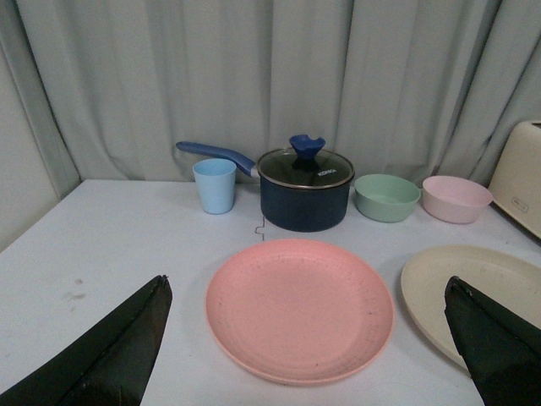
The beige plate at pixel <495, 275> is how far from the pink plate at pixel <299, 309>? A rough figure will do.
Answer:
roughly 29 cm
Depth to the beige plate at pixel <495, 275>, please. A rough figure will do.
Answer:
roughly 48 cm
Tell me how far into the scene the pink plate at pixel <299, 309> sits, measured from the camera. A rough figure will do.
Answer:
roughly 43 cm
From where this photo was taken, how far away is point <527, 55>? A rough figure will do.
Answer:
roughly 55 cm
